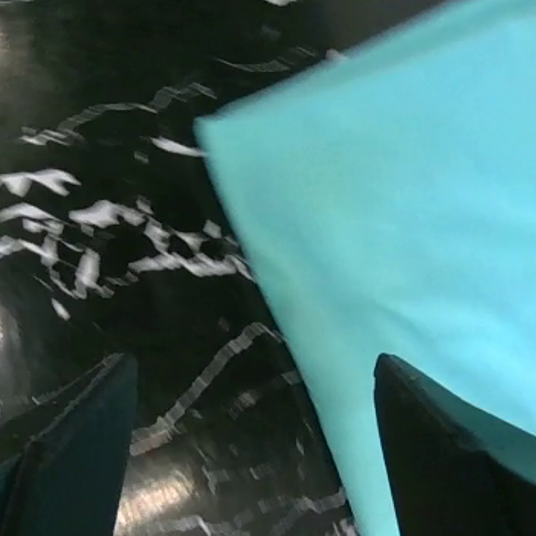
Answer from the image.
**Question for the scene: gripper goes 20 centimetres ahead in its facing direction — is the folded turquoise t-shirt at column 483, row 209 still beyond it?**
no

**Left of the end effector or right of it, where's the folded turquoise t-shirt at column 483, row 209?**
right

